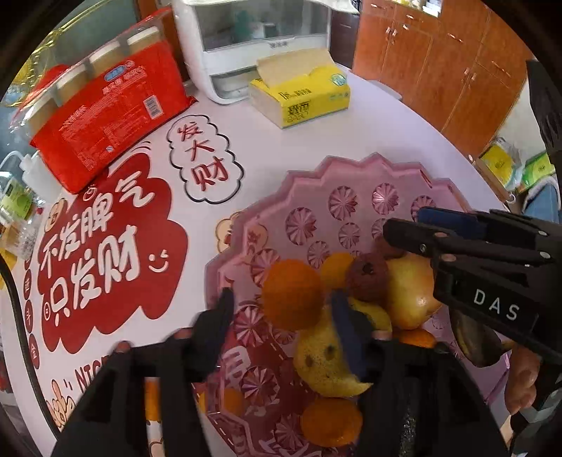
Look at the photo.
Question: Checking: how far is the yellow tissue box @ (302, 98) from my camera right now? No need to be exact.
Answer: 25 cm

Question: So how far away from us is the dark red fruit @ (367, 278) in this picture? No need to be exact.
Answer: 13 cm

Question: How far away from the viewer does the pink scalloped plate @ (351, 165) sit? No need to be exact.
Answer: 16 cm

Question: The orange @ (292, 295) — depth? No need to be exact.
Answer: 13 cm

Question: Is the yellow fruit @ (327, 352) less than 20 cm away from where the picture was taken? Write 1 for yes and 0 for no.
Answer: 1

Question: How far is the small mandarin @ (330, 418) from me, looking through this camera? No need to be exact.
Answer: 9 cm

